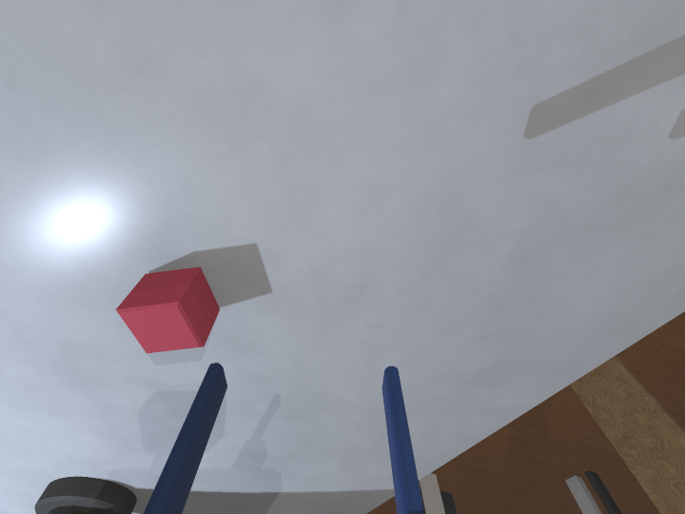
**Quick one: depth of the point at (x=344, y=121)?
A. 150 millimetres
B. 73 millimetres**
A

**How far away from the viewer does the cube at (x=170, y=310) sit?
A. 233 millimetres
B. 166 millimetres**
B

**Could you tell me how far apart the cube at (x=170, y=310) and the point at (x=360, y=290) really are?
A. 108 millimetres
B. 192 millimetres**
A

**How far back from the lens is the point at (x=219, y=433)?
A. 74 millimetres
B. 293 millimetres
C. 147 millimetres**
B

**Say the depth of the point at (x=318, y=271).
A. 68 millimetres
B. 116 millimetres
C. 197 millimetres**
C

